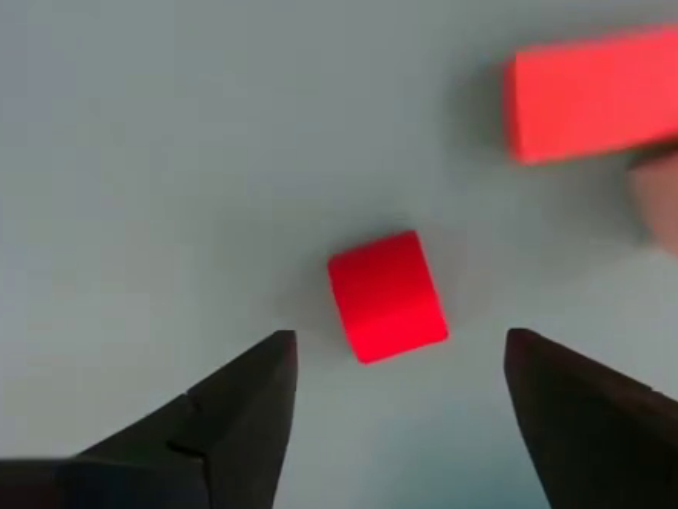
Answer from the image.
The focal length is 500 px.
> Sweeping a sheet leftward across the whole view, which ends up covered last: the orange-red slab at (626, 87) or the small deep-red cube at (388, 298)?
The small deep-red cube.
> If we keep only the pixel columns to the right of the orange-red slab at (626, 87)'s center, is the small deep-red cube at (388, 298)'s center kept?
No.
